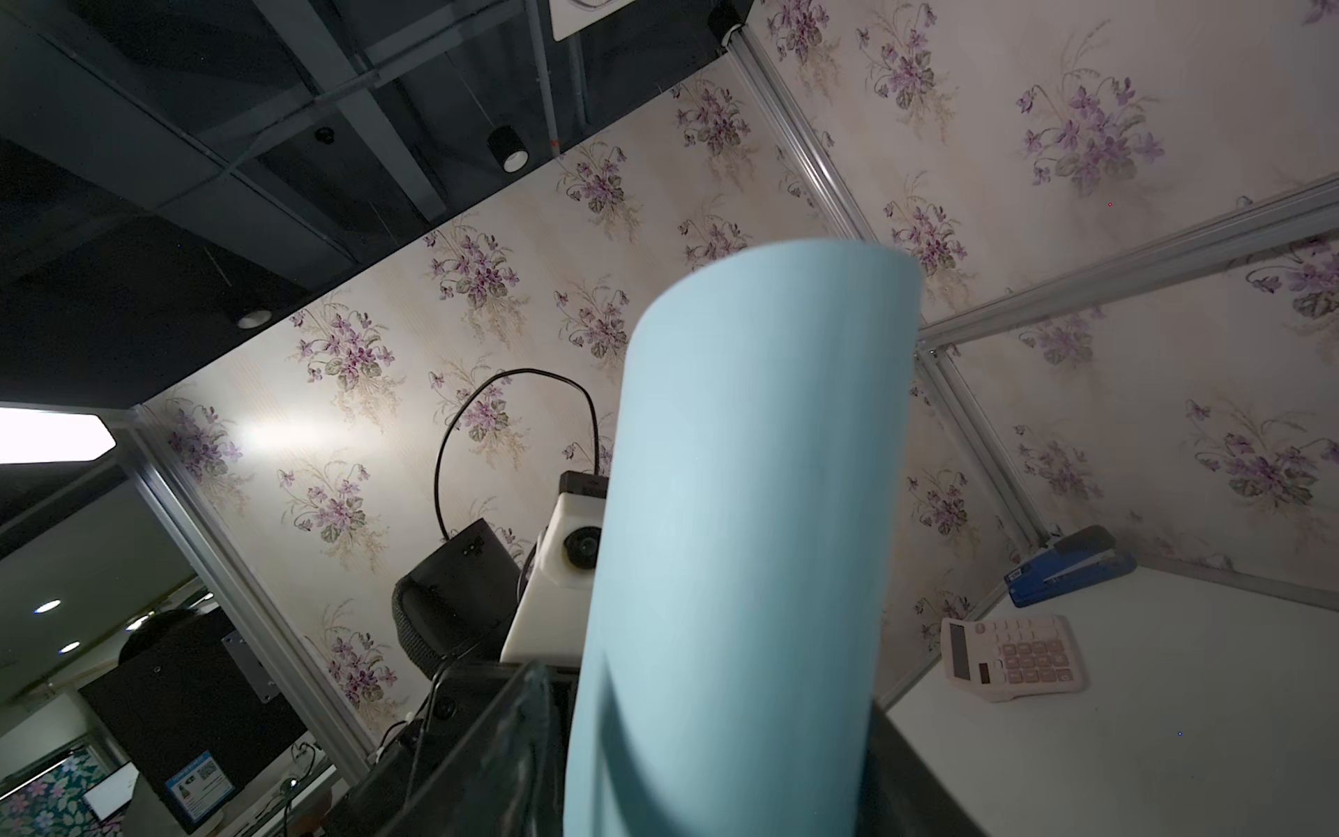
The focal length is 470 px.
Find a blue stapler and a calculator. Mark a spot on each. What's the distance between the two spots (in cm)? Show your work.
Blue stapler: pixel (1085, 559), depth: about 66.2 cm
Calculator: pixel (1011, 658), depth: about 61.8 cm
Offset across the image: about 17.4 cm
Depth offset = 66.2 - 61.8 = 4.4 cm
Total distance = sqrt(offset across the image^2 + depth offset^2) = sqrt(17.4^2 + 4.4^2) = 17.9 cm
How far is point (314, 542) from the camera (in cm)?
65.7
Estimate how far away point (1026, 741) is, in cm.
54.1
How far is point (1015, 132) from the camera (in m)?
0.535
